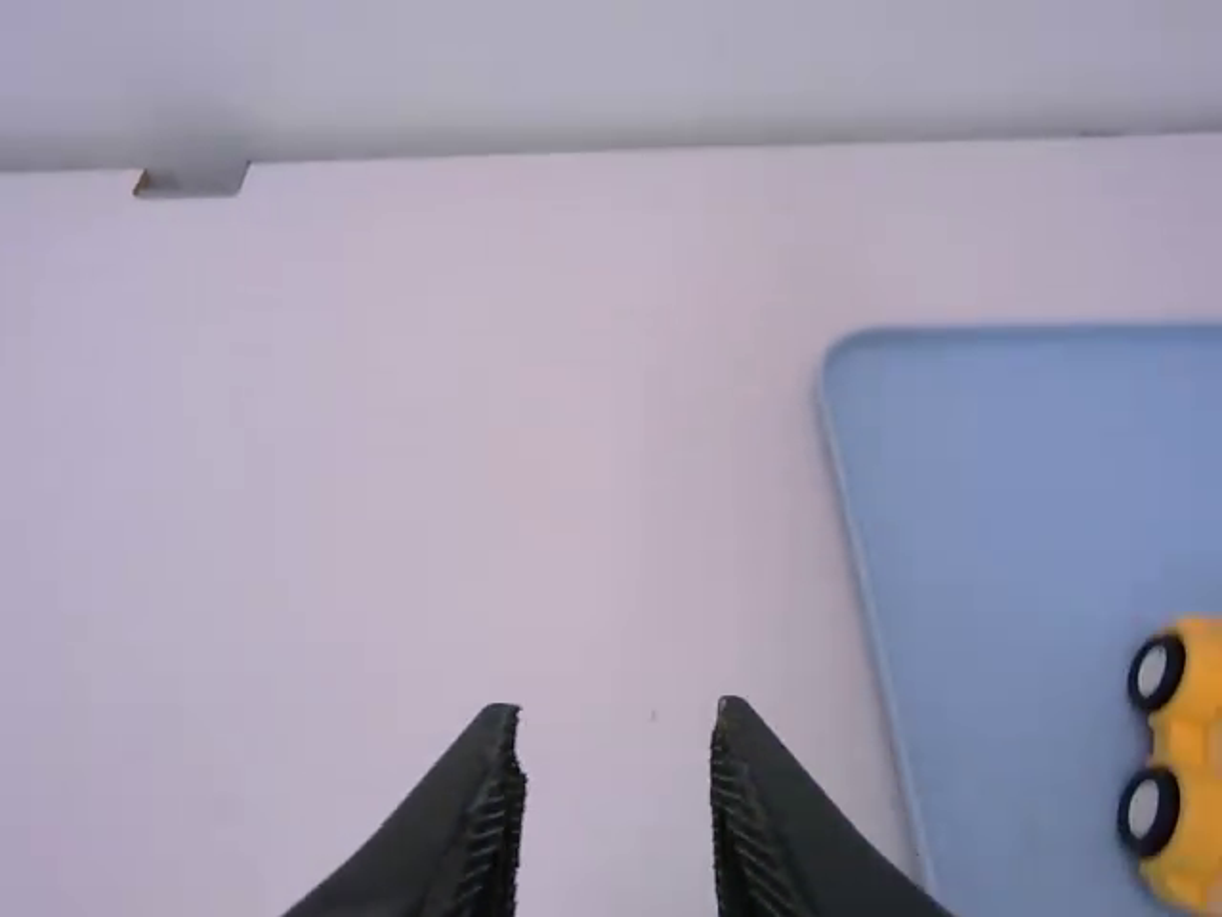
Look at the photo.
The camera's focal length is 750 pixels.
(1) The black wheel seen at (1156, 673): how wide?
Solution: The breadth of the black wheel seen at (1156, 673) is about 1.8 centimeters.
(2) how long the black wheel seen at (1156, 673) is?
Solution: The true length of the black wheel seen at (1156, 673), not its pixel size, is 2.8 centimeters.
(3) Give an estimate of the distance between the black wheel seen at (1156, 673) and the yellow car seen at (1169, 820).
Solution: A string stretched from the black wheel seen at (1156, 673) to the yellow car seen at (1169, 820) would measure 5.2 centimeters.
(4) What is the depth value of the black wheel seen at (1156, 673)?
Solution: From the look of it, the black wheel seen at (1156, 673) is 25.5 centimeters from the camera.
